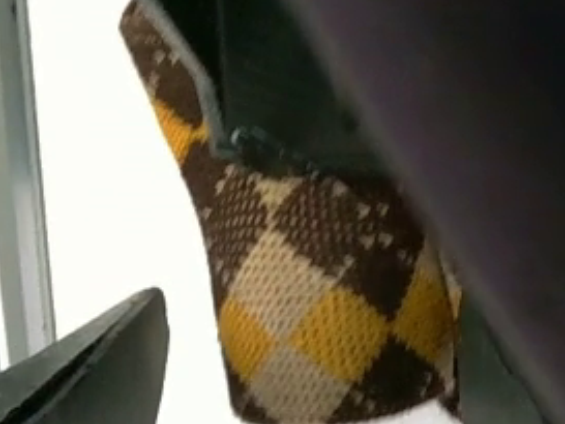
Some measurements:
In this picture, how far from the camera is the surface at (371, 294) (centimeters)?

13.5 cm

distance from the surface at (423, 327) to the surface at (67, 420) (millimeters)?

65 mm

